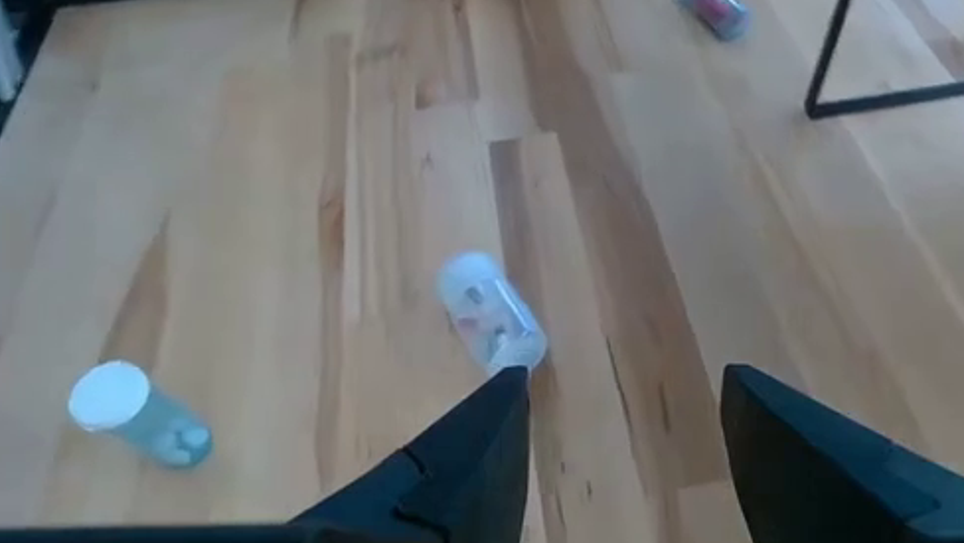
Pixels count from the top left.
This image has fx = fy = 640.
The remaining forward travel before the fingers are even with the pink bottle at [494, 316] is 190 mm.
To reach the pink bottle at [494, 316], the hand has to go left.
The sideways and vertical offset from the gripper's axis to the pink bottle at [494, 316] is 50 mm left and 70 mm down.
